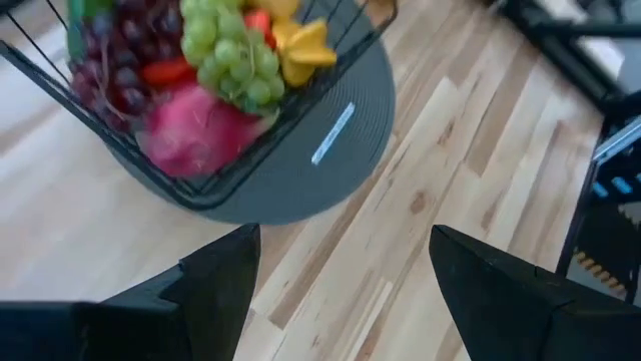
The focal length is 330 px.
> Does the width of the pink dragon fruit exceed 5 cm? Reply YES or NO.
YES
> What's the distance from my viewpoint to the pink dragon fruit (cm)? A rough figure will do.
27 cm
